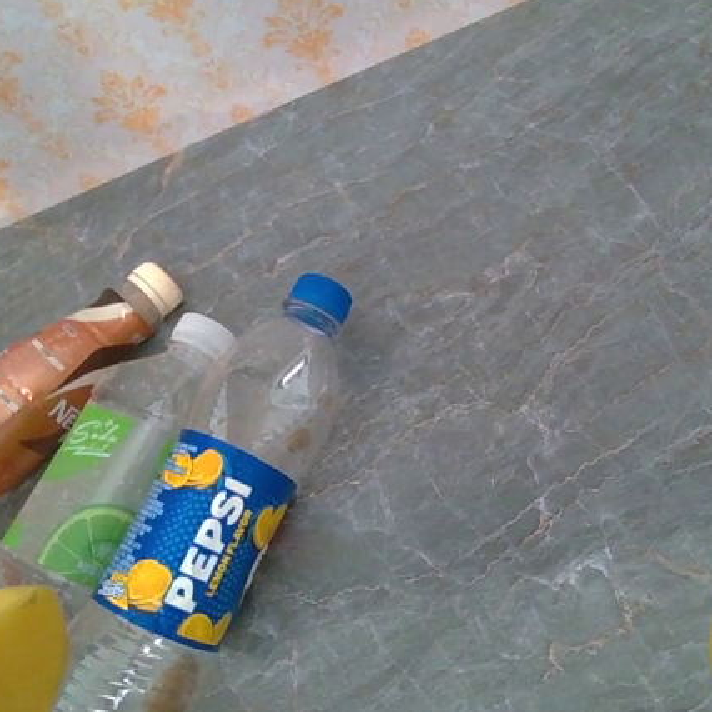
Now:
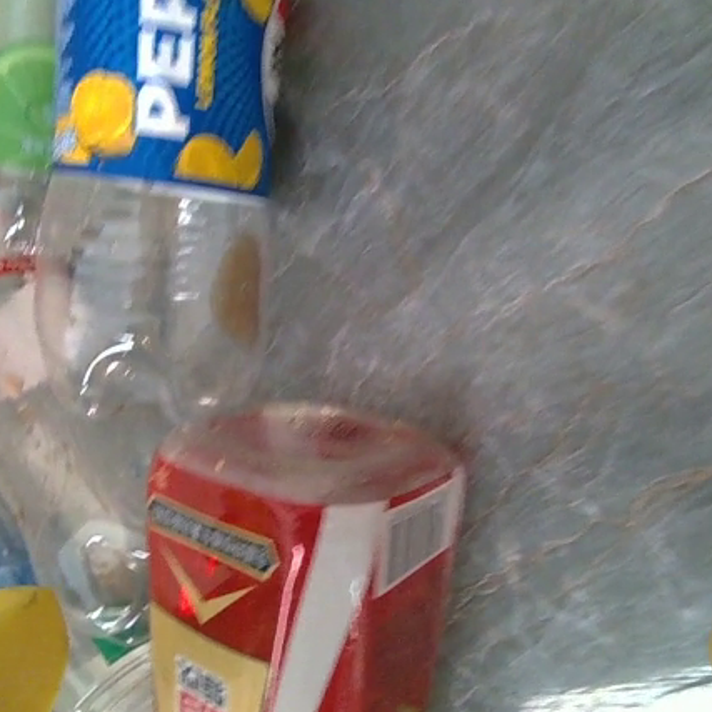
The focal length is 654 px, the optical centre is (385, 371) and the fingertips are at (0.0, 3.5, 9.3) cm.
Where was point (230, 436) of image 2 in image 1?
out of view
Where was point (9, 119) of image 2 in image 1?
[77, 545]
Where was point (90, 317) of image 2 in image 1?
[73, 704]
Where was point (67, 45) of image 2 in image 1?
[142, 535]
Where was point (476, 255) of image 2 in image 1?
out of view
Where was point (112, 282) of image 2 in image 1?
[100, 679]
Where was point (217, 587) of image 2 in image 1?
out of view
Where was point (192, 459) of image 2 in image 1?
out of view
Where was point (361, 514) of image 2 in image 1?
out of view
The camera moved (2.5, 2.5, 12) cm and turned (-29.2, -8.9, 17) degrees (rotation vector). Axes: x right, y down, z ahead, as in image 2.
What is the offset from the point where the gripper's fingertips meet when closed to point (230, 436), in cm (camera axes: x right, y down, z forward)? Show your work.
Match in image 1: out of view, so can't triangulate
Depth ≈ 15.0 cm
Right of the camera = (x - centre x) * depth / focal length = (230 - 385) * 15.0 / 654 = -3.6 cm
Down from the camera = (y - centre y) * depth / focal length = (436 - 371) * 15.0 / 654 = 1.5 cm
Offset = (right, down, depth) - fingertips = (-3.6, 1.5, 15.0) - (0.0, 3.5, 9.3) = (-3.6, -2.0, 5.7) cm
Between the fingers? no
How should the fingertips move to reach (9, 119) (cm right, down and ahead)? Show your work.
Match in image 1: (77, 545)
Lens distortion: small
With the camera's turn undone = (77, 545) rotated by (29.2, 8.9, -17) degrees = (211, 271)
Parallax in x = 211 - 9 = 202 px
Pixels from centre = 211 - 385 = -174 px
Depth = (focal length * move right - pixels from centre * move ahead) / parallax = (654 * 2.5 - (-174) * 12) / 202 = (1635 - (-2088)) / 202 = 3723 / 202 = 18.4 cm
Right of the camera ≈ -10.7 cm
Down from the camera ≈ -7.2 cm
Offset = (right, down, depth) - fingertips = (-10.7, -7.2, 18.4) - (0.0, 3.5, 9.3) = (-10.7, -10.7, 9.1) cm
Between the fingers? no
